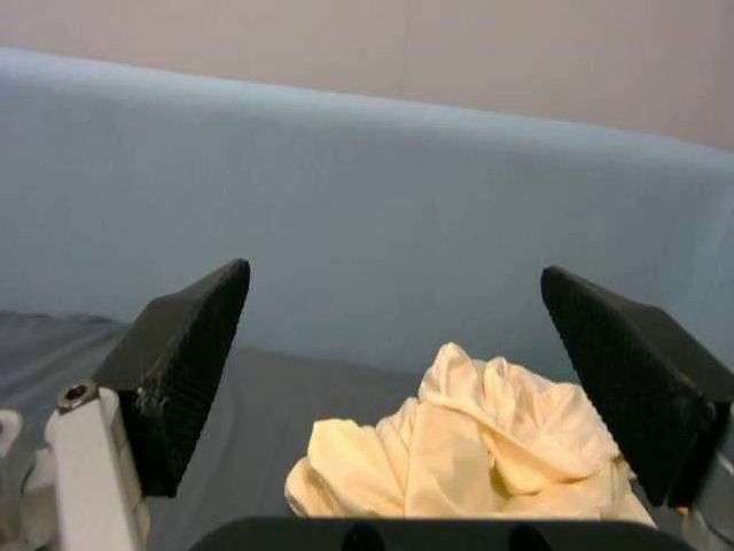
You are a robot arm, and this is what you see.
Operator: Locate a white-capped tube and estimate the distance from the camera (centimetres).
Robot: I don't see the white-capped tube anywhere in the frame.
